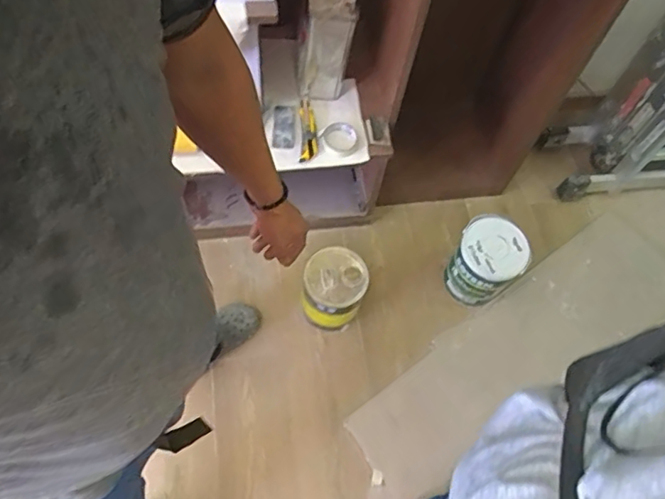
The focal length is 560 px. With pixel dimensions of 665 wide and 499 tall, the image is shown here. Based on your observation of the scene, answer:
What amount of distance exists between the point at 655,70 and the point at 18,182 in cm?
175.0

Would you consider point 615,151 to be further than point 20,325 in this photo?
Yes

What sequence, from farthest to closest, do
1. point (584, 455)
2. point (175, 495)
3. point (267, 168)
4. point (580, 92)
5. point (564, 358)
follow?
point (580, 92)
point (564, 358)
point (175, 495)
point (267, 168)
point (584, 455)

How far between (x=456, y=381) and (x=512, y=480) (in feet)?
3.33

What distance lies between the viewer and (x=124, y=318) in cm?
34.6

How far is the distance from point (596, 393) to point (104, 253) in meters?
0.48

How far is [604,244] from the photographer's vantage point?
1706 millimetres

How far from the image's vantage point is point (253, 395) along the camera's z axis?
149.3 cm

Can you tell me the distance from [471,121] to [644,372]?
4.017 ft

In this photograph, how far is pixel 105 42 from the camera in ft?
0.83

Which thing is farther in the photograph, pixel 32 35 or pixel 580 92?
pixel 580 92

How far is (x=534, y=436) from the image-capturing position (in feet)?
1.80

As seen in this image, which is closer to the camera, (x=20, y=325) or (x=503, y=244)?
(x=20, y=325)

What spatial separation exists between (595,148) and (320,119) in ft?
3.29

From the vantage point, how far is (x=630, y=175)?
1.69 meters

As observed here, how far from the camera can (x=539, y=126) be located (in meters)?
1.51

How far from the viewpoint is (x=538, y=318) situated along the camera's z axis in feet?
5.48

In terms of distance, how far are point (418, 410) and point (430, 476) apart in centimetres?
16.4

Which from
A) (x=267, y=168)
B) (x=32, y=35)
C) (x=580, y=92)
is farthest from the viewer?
(x=580, y=92)

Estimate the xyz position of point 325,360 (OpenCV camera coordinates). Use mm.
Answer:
(-20, 305, 1529)

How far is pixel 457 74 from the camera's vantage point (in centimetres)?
165.2

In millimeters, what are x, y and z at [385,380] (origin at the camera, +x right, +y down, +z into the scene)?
(143, 354, 1503)

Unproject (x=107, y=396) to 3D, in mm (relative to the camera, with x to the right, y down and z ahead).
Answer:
(-145, 95, 359)
